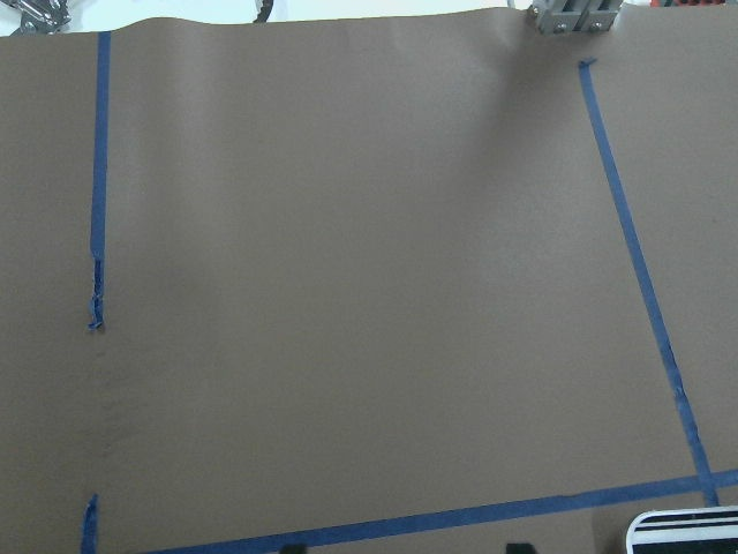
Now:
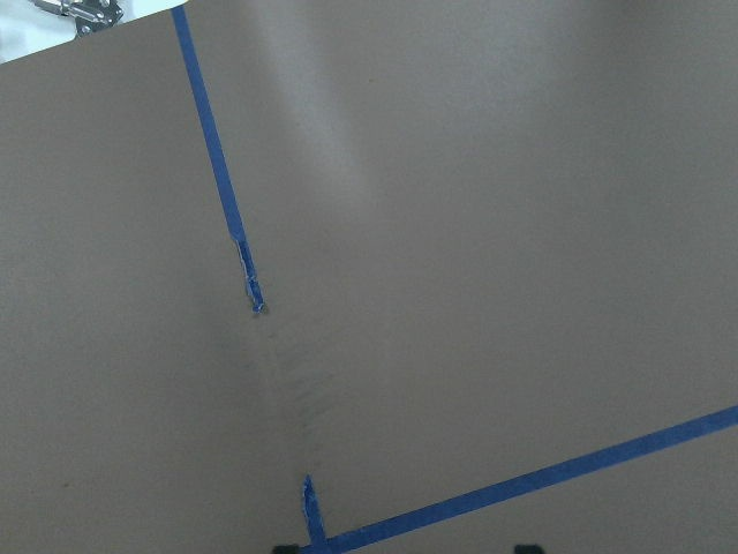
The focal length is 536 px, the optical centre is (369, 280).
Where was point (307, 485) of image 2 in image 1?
[91, 504]
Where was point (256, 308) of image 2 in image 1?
[93, 325]
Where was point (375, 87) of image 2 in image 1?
[263, 148]
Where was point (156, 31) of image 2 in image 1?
[79, 49]
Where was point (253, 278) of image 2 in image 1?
[98, 297]
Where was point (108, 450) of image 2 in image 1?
out of view
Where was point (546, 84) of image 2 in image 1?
[411, 183]
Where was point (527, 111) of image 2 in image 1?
[389, 202]
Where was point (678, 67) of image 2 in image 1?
[527, 195]
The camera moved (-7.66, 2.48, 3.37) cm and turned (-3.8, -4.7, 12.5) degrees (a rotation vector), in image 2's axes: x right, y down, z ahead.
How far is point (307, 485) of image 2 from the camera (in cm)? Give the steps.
In image 1: (91, 504)
Lens distortion: small
Corrected for the turn = (91, 504) rotated by (3.8, 4.7, -12.5) degrees = (198, 503)
Disparity in x = 198 - 307 = -109 px
Pixels from centre = 198 - 369 = -171 px
Depth = (focal length · move right - pixels from centre · move ahead) / disparity = (536 · (-7.66) - (-171) · 3.37) / (-109) = (-4105.76 - (-576.27)) / (-109) = -3529.49 / (-109) = 32.4 cm
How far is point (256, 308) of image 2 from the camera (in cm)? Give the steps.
In image 1: (93, 325)
Lens distortion: small
Corrected for the turn = (93, 325) rotated by (3.8, 4.7, -12.5) degrees = (159, 340)
Disparity in x = 159 - 256 = -97 px
Pixels from centre = 159 - 369 = -210 px
Depth = (focal length · move right - pixels from centre · move ahead) / disparity = (536 · (-7.66) - (-210) · 3.37) / (-97) = (-4105.76 - (-707.7)) / (-97) = -3398.06 / (-97) = 35.0 cm
